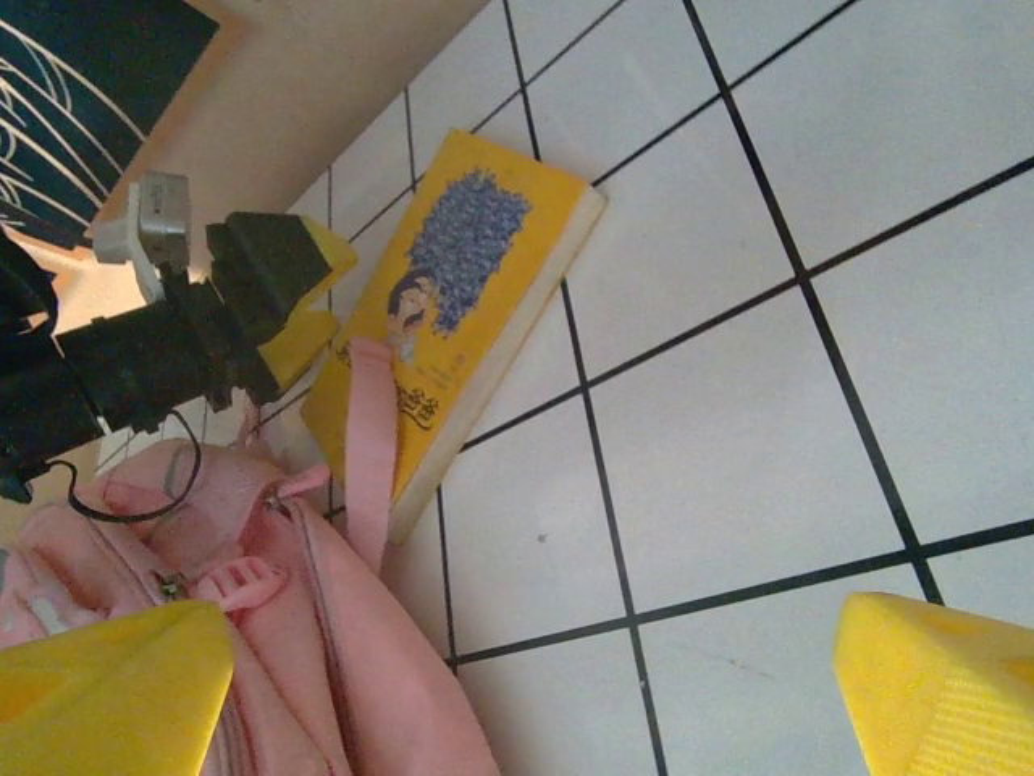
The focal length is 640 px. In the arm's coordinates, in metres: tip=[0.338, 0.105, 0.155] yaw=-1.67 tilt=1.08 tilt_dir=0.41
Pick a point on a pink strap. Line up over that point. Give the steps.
Pink strap: pixel (369, 445)
Where the gripper would land: (851, 648)
Error right in the image ≈ -0.204 m
Error up in the image ≈ 0.104 m
Image right, in the arm's axes = (cos(yaw), sin(yaw)) = (cos(-1.67), sin(-1.67)) = (-0.099, -0.995)
Image up, in the arm's axes = (-sin(yaw), cos(yaw)) = (0.995, -0.099)
Move = error right · image right + error up · image up = -0.204 · (-0.099, -0.995) + 0.104 · (0.995, -0.099) = (0.124, 0.193) m
Target = tip + move = (0.338, 0.105) + (0.124, 0.193) = (0.462, 0.298) m
Distance to move = √(0.124² + 0.193²) = 0.229 m
Lined up to begin with (within 0.02 m)? 0.229 ≥ 0.02, so no
